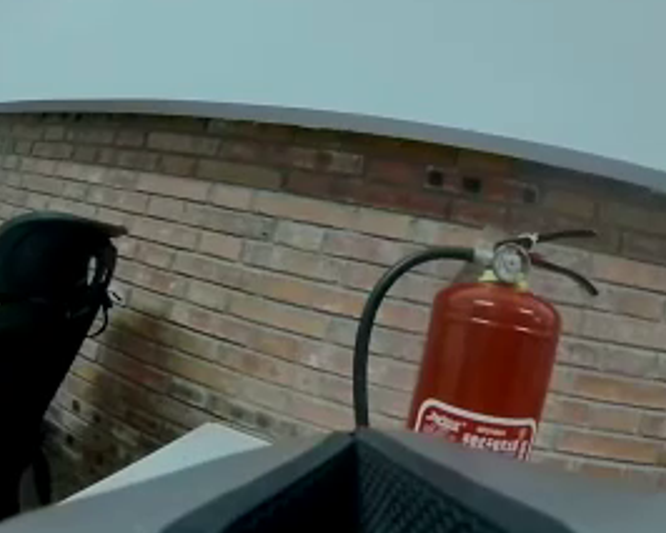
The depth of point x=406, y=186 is 0.763m.
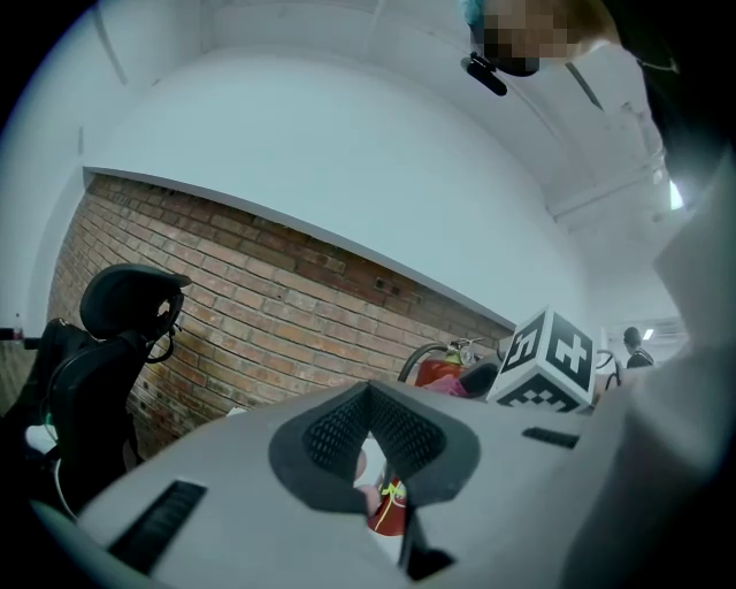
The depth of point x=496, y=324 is 0.889m.
